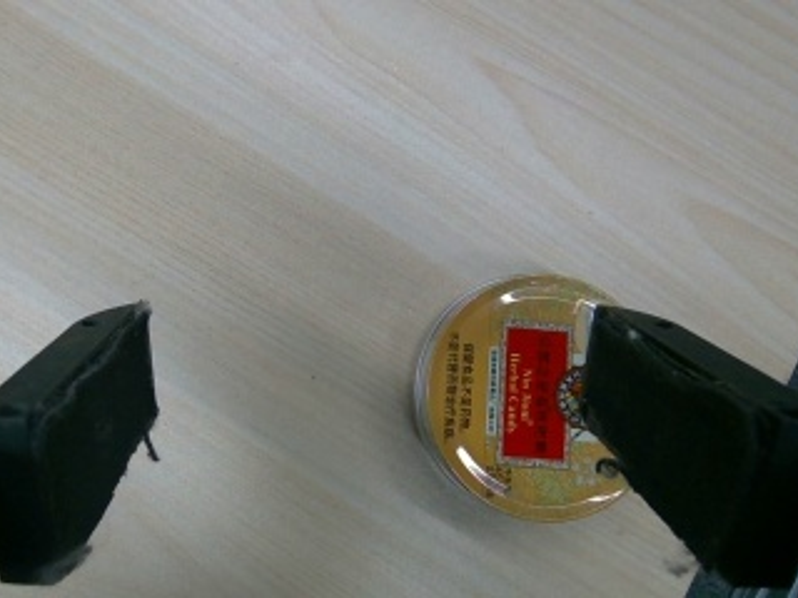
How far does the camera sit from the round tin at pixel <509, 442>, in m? 0.15
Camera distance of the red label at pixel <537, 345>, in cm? 15
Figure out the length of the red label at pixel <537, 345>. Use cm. 4
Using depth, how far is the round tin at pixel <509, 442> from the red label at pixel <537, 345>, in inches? 1
